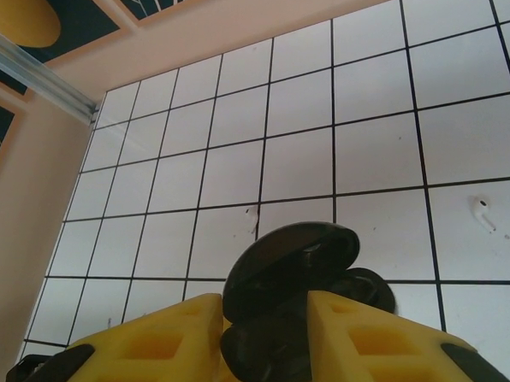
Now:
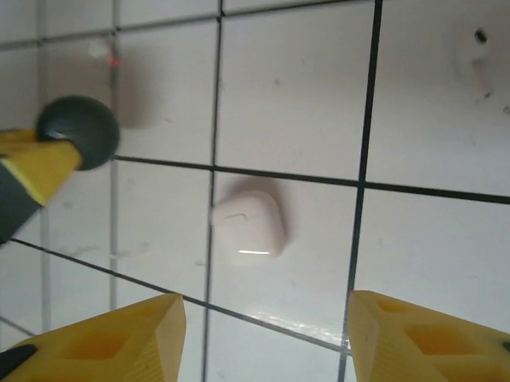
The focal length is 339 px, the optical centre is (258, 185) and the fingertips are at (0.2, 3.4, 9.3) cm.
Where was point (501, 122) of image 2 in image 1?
[506, 242]
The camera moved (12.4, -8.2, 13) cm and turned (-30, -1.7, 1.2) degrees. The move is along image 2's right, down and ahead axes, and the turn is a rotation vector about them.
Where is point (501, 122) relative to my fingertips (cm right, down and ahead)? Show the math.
Same point in image 1: (506, 242)
Lens distortion: small
Without the rotation = (506, 242) rotated by (30, 1.7, -1.2) degrees = (536, 52)
Disparity in y = 52 − 122 = -70 px
Pixels from centre = 52 − 185 = -133 px
Depth = (focal length × move down − pixels from centre × move ahead) ÷ disparity = (339 × (-8.2) − (-133) × 13) ÷ (-70) = (-2779.8 − (-1729)) ÷ (-70) = -1050.8 ÷ (-70) = 15.0 cm
Right of the camera = (x − centre x) × depth ÷ focal length = (501 − 258) × 15.0 ÷ 339 = 10.8 cm
Down from the camera = (y − centre y) × depth ÷ focal length = (122 − 185) × 15.0 ÷ 339 = -2.8 cm
Offset = (right, down, depth) − fingertips = (10.8, -2.8, 15.0) − (0.2, 3.4, 9.3) = (10.6, -6.2, 5.7) cm
Would the fingertips close on that exact spot? no
